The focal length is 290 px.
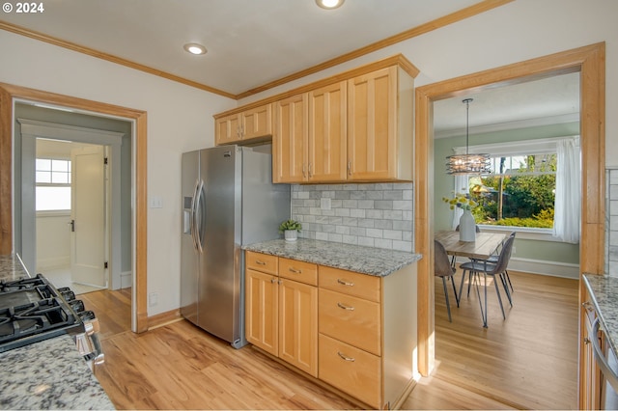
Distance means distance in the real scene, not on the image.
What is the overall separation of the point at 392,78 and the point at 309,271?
55.2 inches

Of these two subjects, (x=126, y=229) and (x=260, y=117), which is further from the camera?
(x=126, y=229)

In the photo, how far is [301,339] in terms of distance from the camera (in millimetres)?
2068

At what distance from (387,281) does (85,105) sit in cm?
273

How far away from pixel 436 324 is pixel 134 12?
12.0 feet

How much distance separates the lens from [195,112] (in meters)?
3.17

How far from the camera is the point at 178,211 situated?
3039mm

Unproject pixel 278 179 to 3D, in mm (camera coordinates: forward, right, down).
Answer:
(2625, -272, -229)

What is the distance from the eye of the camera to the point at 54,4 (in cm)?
187

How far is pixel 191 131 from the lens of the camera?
3.13m

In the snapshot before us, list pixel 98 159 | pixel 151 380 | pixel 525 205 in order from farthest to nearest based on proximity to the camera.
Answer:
pixel 525 205, pixel 98 159, pixel 151 380

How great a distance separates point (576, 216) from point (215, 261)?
538 centimetres

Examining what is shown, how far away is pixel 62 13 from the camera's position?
195 cm

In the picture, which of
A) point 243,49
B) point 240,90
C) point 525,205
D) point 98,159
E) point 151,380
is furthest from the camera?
point 525,205

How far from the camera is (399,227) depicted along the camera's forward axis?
223 centimetres

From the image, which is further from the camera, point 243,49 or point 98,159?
point 98,159

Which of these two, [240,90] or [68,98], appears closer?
[68,98]

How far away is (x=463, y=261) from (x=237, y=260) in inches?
185

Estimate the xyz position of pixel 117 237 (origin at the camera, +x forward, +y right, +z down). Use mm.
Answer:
(4094, -2674, 451)

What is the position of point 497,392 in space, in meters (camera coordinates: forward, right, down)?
(1.94, 1.25, 1.23)

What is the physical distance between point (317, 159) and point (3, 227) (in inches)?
91.7

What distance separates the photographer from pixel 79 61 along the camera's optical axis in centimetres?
241

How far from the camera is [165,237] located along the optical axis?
116 inches
